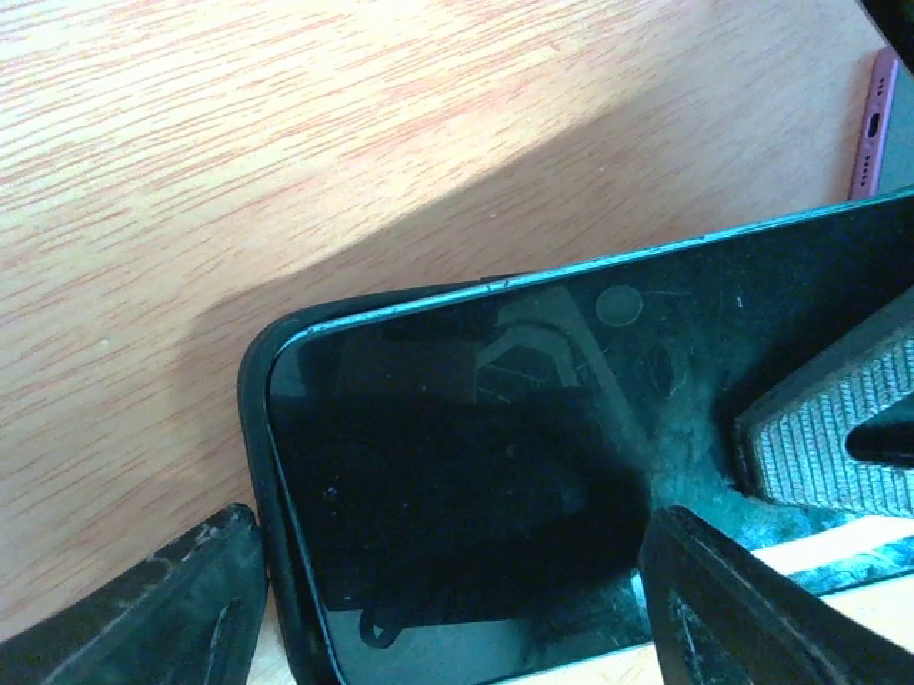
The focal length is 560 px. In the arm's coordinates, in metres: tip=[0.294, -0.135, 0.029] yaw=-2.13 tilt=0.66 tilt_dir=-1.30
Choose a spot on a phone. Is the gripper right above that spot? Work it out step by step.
Phone: pixel (883, 164)
Spot straight below the gripper: (450, 532)
Offset right in the image ≈ 0.161 m
Offset up in the image ≈ 0.093 m
Image right, in the arm's axes = (cos(yaw), sin(yaw)) = (cos(-2.13), sin(-2.13)) = (-0.531, -0.848)
Image up, in the arm's axes = (-sin(yaw), cos(yaw)) = (0.848, -0.531)
Move = offset right × image right + offset up × image up = 0.161 × (-0.531, -0.848) + 0.093 × (0.848, -0.531) = (-0.007, -0.186) m
New position = tip + move = (0.294, -0.135) + (-0.007, -0.186) = (0.287, -0.321) m
Length of the move = √((-0.007)² + (-0.186)²) = 0.186 m
Lined up (within 0.02 m)? 0.186 ≥ 0.02, so no
